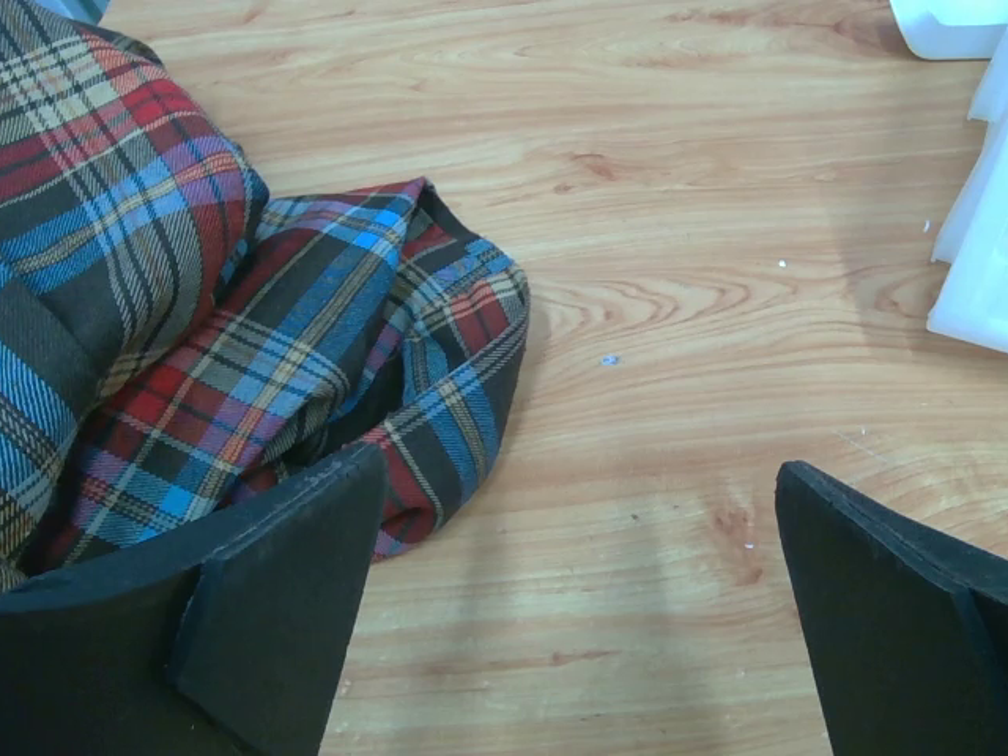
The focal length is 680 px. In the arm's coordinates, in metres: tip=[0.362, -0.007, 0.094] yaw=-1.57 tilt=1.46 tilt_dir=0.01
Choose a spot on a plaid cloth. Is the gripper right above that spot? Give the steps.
Plaid cloth: pixel (175, 329)
Going straight down, the gripper lands at: (605, 582)
Error right in the picture ≈ -0.114 m
Error up in the picture ≈ 0.046 m
Picture right, in the arm's axes = (cos(yaw), sin(yaw)) = (cos(-1.57), sin(-1.57)) = (0.001, -1.000)
Picture up, in the arm's axes = (-sin(yaw), cos(yaw)) = (1.000, 0.001)
Move = error right × picture right + error up × picture up = -0.114 × (0.001, -1.000) + 0.046 × (1.000, 0.001) = (0.046, 0.114) m
New position = tip + move = (0.362, -0.007) + (0.046, 0.114) = (0.408, 0.107) m
Length of the move = √(0.046² + 0.114²) = 0.123 m
Lined up (within 0.02 m)? 0.123 ≥ 0.02, so no
